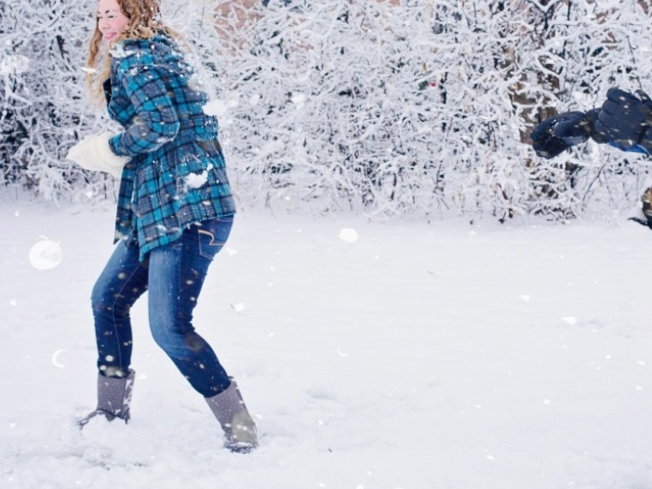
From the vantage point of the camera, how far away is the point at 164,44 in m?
3.56

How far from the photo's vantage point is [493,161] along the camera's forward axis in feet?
30.0

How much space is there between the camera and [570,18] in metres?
9.11

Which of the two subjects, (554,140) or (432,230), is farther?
(432,230)

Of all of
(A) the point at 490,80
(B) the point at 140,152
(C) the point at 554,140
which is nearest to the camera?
(C) the point at 554,140

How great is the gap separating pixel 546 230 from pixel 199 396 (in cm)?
548

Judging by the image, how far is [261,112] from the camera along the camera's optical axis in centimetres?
1005

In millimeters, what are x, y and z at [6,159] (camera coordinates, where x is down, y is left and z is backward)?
(-994, 3719, -11386)

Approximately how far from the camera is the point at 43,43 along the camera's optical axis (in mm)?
10559

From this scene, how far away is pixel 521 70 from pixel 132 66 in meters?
6.15

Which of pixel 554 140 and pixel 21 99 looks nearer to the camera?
pixel 554 140

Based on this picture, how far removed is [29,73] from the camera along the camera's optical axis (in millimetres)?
10569

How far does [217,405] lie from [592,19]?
660 cm

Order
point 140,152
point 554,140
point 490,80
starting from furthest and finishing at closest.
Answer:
point 490,80
point 140,152
point 554,140

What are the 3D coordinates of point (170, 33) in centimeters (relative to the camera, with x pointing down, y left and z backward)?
(-80, 59, -367)

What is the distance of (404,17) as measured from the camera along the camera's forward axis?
950cm

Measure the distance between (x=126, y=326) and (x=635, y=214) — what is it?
6.63 metres

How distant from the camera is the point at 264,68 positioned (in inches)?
392

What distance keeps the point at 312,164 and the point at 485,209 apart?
6.17 ft

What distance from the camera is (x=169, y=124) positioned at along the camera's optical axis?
3.44 m

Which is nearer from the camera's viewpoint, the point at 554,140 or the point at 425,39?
the point at 554,140

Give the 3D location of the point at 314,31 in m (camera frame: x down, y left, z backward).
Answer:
(-2.08, 0.11, -9.47)

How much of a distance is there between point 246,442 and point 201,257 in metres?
0.72
